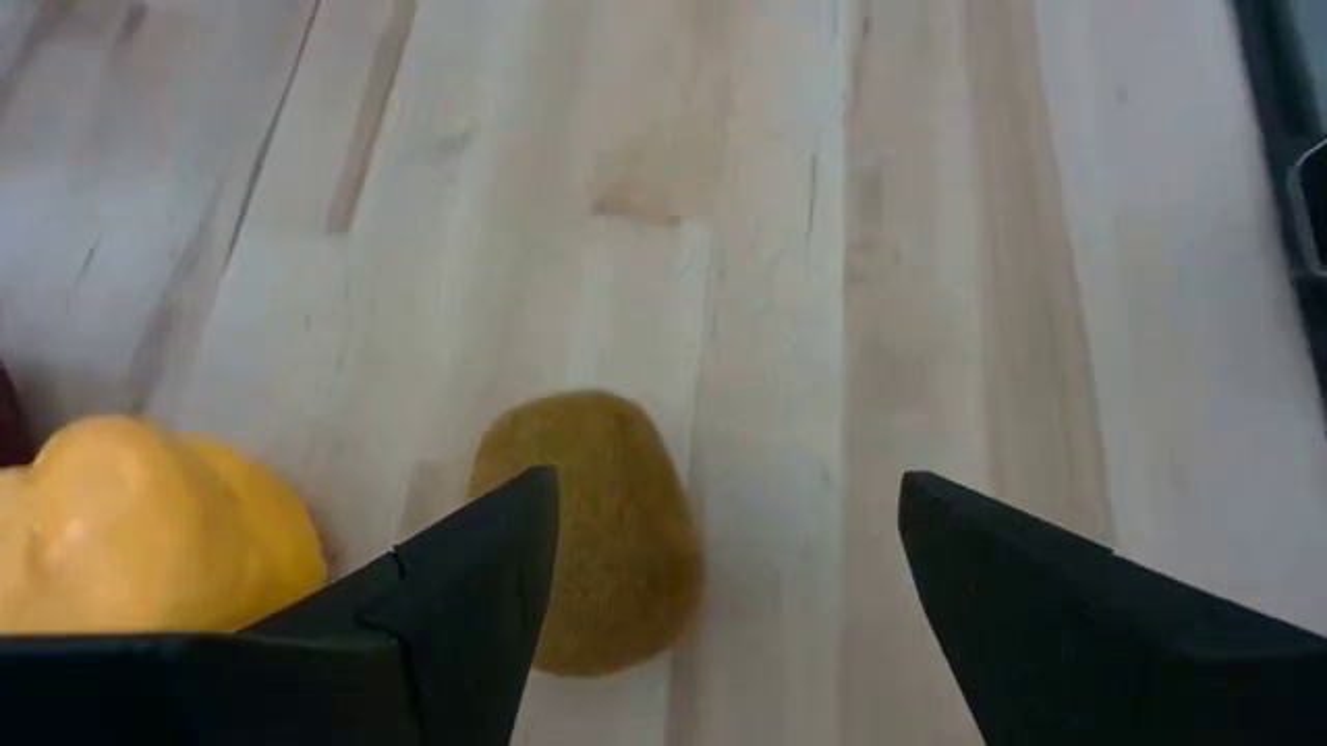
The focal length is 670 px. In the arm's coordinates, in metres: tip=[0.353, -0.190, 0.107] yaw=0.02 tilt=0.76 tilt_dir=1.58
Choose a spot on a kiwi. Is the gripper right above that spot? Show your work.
Kiwi: at (594, 529)
Where the gripper would land: (704, 572)
Gap right in the picture ≈ -0.028 m
Gap up in the picture ≈ 0.005 m
Picture right, in the arm's axes = (cos(yaw), sin(yaw)) = (cos(0.02), sin(0.02)) = (1.000, 0.020)
Picture up, in the arm's axes = (-sin(yaw), cos(yaw)) = (-0.020, 1.000)
Move = gap right × picture right + gap up × picture up = -0.028 × (1.000, 0.020) + 0.005 × (-0.020, 1.000) = (-0.028, 0.004) m
New position = tip + move = (0.353, -0.190) + (-0.028, 0.004) = (0.325, -0.186) m
Length of the move = √((-0.028)² + 0.004²) = 0.028 m
Lined up (within 0.02 m)? 0.028 ≥ 0.02, so no
